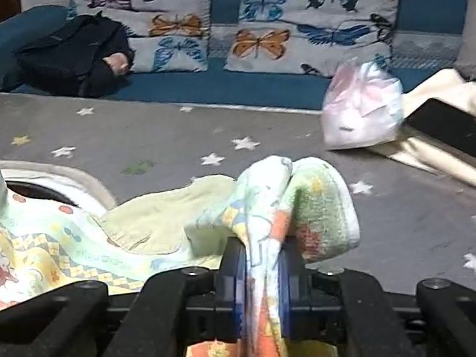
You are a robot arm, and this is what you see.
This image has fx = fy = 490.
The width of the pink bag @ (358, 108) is 9.2cm.
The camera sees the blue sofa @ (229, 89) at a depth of 162.4cm.
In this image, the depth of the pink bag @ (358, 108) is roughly 52.0cm.
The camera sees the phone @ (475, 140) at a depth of 49.4cm.
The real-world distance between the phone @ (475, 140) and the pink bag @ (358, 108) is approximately 13.6cm.
